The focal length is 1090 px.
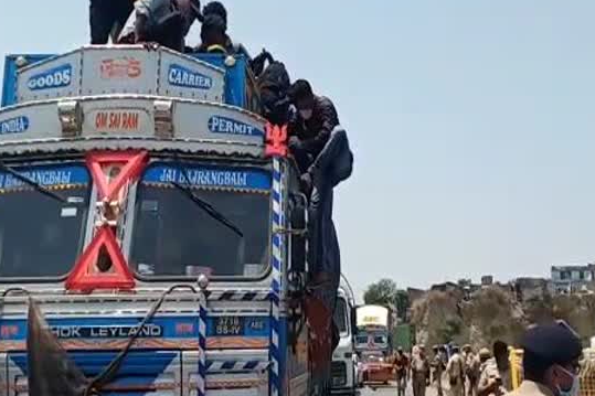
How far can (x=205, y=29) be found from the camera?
11.3 meters

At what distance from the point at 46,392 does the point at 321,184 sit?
412 centimetres

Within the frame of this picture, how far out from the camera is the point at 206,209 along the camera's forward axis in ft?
25.7

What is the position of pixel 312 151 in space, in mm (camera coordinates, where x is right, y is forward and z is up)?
(152, 10724, 455)

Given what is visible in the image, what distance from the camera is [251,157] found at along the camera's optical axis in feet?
26.3

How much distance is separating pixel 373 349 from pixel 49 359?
43143 mm

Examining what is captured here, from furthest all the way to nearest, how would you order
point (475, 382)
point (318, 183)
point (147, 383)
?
1. point (475, 382)
2. point (318, 183)
3. point (147, 383)

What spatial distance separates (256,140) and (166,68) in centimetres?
112

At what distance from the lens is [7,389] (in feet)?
23.7

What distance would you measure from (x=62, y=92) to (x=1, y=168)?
1.02 meters

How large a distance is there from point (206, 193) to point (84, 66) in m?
1.66

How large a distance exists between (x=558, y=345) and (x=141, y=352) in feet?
11.4

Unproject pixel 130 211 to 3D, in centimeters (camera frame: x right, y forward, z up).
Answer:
(-117, 773, -9)

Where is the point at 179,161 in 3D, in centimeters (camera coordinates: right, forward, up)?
(-85, 793, 26)

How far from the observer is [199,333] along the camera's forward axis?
7.17 metres

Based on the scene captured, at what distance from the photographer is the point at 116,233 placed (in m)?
7.64

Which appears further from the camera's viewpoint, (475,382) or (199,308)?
(475,382)

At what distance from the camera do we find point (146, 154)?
7.90 metres

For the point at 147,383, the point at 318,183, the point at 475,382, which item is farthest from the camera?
the point at 475,382

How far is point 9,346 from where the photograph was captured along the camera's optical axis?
7237mm

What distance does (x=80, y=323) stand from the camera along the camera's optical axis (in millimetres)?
7175

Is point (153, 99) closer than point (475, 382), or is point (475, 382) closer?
point (153, 99)

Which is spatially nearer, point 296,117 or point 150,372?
point 150,372
